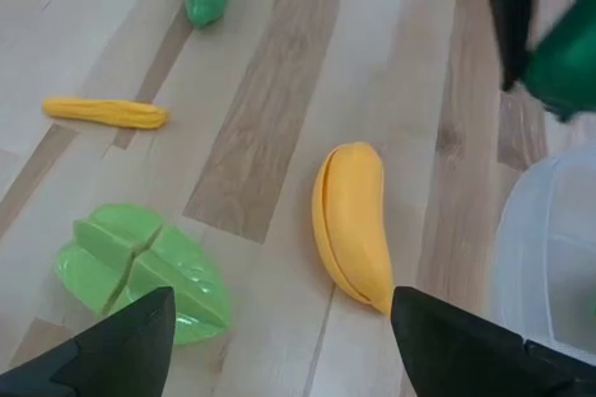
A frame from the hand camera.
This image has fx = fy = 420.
[request] Before approaching the yellow banana at (348, 192), how far must I move horizontally and vertically to be lined up? No need to be exact.
[reply] 41 mm right, 1 mm up
[request] i need the depth for the yellow banana at (348, 192)
No need to be exact.
[reply] around 209 mm
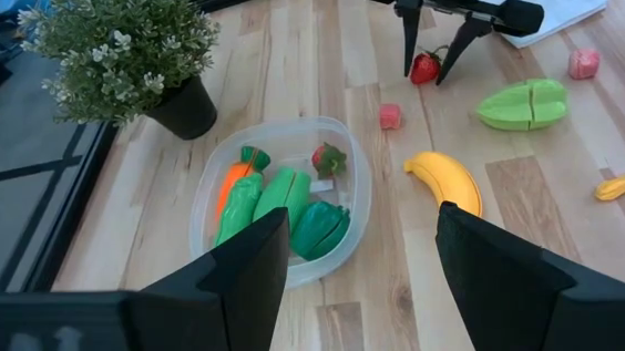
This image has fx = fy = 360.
[request] Before approaching the plant at (125, 31), how far must I move horizontally and vertically to be lined up? No need to be exact.
[reply] 205 mm left, 54 mm up
[request] i need the depth for the plant at (125, 31)
No need to be exact.
[reply] around 343 mm
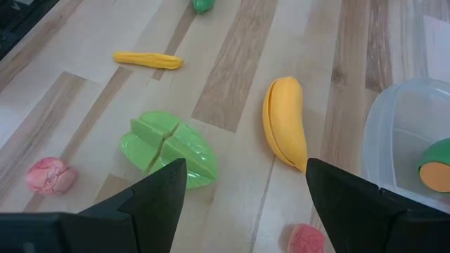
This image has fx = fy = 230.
[request] Before approaching the yellow banana at (283, 100), how far must I move horizontally and vertically to be lined up? No need to be exact.
[reply] 42 mm right, 5 mm up
[request] i need the depth for the yellow banana at (283, 100)
No need to be exact.
[reply] around 211 mm
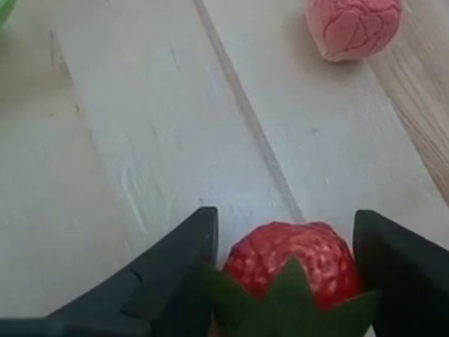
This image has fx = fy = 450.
[request] i need the depth for the red toy strawberry at (294, 312)
No need to be exact.
[reply] around 85 mm
